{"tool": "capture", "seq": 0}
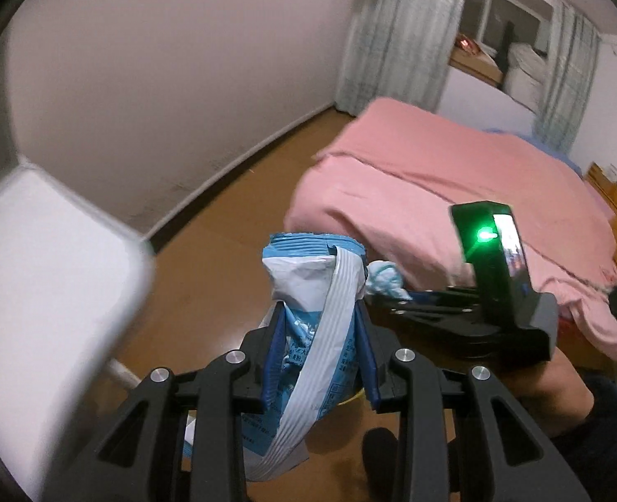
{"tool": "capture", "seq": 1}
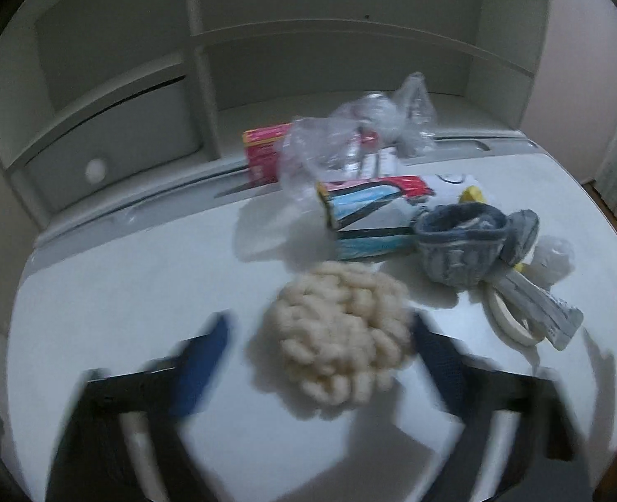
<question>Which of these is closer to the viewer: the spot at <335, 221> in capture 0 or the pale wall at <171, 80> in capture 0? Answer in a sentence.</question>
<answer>Of the spot at <335, 221> in capture 0 and the pale wall at <171, 80> in capture 0, the one in front from the camera's view is the spot at <335, 221> in capture 0.</answer>
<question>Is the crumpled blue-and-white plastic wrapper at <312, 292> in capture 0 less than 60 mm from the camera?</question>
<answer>Nope.</answer>
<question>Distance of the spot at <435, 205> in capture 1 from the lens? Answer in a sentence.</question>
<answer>The z-distance from the camera to the spot at <435, 205> in capture 1 is 151 mm.</answer>
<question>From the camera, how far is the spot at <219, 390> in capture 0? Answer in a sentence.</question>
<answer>From the lens, the spot at <219, 390> in capture 0 is about 62 mm away.</answer>
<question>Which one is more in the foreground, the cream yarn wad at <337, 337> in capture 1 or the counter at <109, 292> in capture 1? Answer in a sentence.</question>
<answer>Of the two, the cream yarn wad at <337, 337> in capture 1 and the counter at <109, 292> in capture 1, the one nearest the camera is the cream yarn wad.</answer>
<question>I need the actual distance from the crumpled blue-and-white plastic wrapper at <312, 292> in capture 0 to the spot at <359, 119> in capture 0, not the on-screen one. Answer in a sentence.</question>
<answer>Between the crumpled blue-and-white plastic wrapper at <312, 292> in capture 0 and the spot at <359, 119> in capture 0, the distance is 1223 mm.</answer>
